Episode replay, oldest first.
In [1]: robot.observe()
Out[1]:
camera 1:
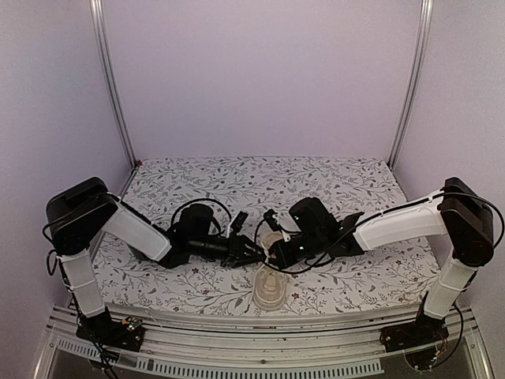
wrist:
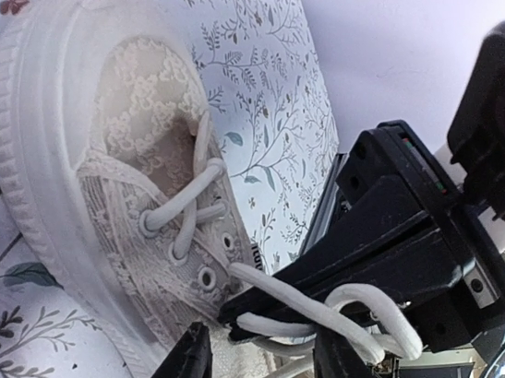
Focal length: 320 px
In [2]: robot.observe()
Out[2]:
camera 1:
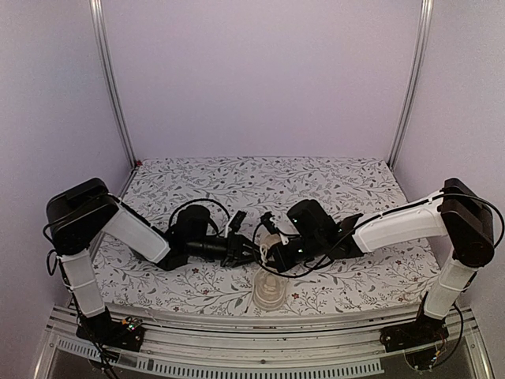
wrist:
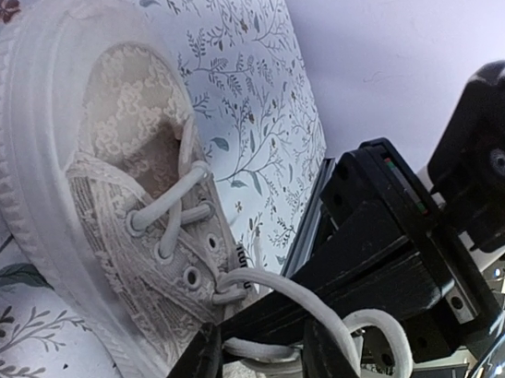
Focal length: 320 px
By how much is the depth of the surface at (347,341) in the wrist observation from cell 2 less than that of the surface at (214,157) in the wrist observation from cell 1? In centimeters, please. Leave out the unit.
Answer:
6
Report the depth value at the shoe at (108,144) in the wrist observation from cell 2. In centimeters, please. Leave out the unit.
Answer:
11
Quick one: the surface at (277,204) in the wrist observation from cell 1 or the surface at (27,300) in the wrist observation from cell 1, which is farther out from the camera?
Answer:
surface at (277,204) in the wrist observation from cell 1
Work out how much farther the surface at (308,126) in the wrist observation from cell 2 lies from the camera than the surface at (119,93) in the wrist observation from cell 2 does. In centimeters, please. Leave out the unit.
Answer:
42
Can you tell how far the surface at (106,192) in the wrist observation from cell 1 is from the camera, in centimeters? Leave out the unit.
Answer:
8
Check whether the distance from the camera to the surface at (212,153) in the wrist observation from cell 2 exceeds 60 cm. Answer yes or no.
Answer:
No
